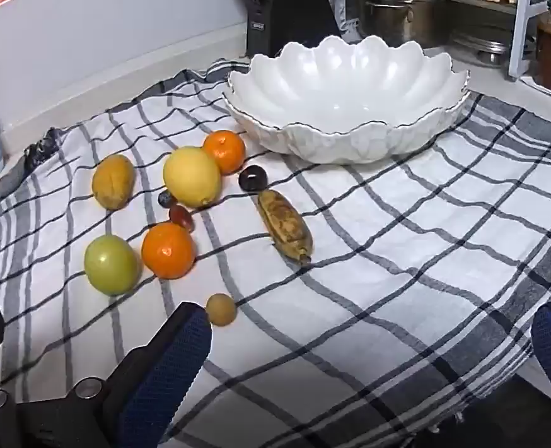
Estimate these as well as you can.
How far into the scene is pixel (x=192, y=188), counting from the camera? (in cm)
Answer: 35.6 centimeters
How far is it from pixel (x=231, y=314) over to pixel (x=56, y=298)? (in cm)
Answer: 18.2 centimeters
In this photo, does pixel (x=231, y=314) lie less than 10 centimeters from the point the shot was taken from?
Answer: nope
